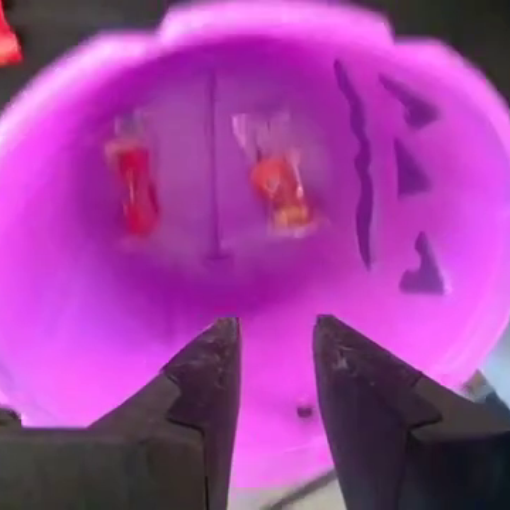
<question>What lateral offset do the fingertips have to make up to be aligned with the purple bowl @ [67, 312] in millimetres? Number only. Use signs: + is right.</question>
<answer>-82</answer>
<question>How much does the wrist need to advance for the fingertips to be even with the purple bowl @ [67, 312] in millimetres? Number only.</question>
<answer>73</answer>
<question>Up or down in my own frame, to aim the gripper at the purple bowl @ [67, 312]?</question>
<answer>down</answer>
